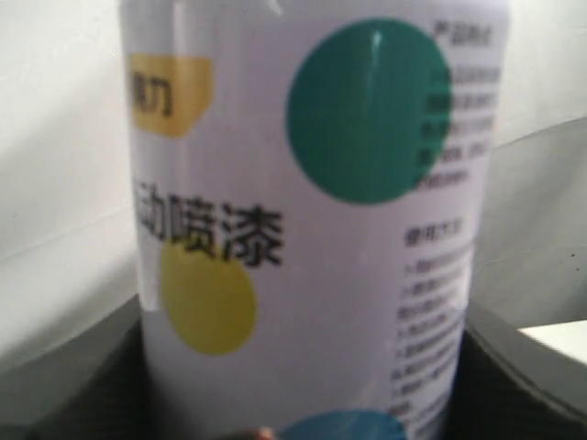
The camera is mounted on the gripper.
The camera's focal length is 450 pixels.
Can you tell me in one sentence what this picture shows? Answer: A close-up of a white spray paint can with Chinese text and green, yellow and blue round shapes on it, in front of a pale, wrinkled, cloth-like background, with dark gripper parts at the bottom edges.
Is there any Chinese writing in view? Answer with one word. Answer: Yes
Compare the depth of the spot at pixel 66,404 and the spot at pixel 569,19. Which is farther? Answer: The spot at pixel 569,19
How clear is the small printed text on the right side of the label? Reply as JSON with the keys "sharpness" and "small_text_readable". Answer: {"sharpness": "blurry", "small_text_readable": "mostly not"}
What's the z-distance of the spray can at pixel 303,230 from the camera (cm)? Answer: 6.3 cm
Find which of the spot at pixel 126,271 and the spot at pixel 583,324 lies farther from the camera. Answer: The spot at pixel 126,271
